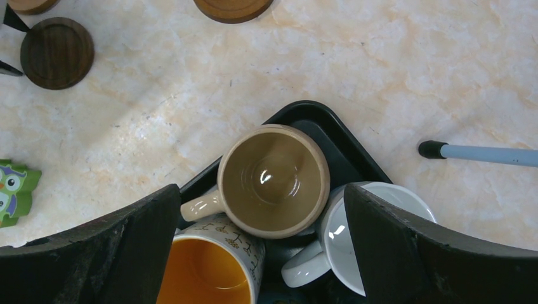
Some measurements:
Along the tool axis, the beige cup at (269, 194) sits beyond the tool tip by 76 mm.
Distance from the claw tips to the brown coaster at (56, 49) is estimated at 343 mm.
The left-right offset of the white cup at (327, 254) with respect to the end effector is 49 mm right.
